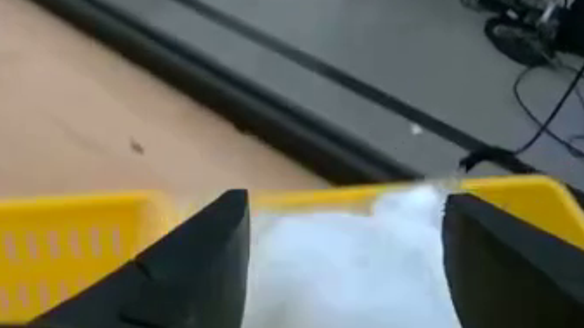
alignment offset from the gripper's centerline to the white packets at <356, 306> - right: 0.4 inches, down: 2.1 inches
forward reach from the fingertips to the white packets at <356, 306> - 1.5 inches
